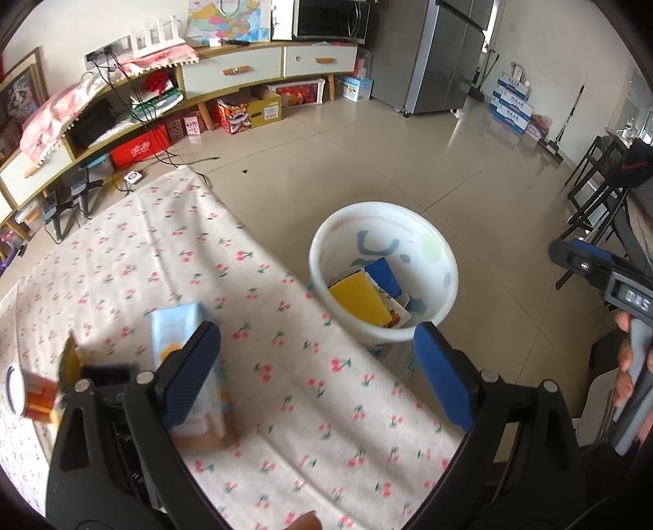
Looking at the white bin at x=444, y=261 and the table at x=163, y=253, the one further back is the white bin.
Looking at the yellow packet at x=359, y=299 and the pale blue carton at x=179, y=330, the one further back is the yellow packet.
Looking at pixel x=272, y=210 and pixel x=400, y=212, the one further back is pixel x=272, y=210.
Looking at pixel x=359, y=326 and pixel x=396, y=54, the one further back is pixel x=396, y=54.
